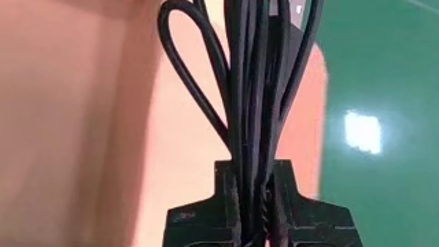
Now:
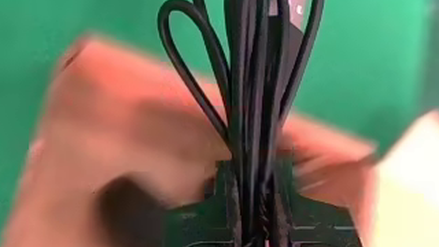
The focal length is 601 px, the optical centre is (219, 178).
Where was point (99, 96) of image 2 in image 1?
out of view
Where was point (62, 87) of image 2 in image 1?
out of view
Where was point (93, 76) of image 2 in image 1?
out of view
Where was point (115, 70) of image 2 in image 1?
out of view
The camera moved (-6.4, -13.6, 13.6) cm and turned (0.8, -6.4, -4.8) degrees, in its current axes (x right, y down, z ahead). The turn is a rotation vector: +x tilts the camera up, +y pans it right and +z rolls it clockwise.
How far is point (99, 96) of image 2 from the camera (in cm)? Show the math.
In image 1: out of view, so can't triangulate
Depth: about 31.1 cm
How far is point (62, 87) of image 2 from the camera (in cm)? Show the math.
In image 1: out of view, so can't triangulate
Depth: about 30.3 cm
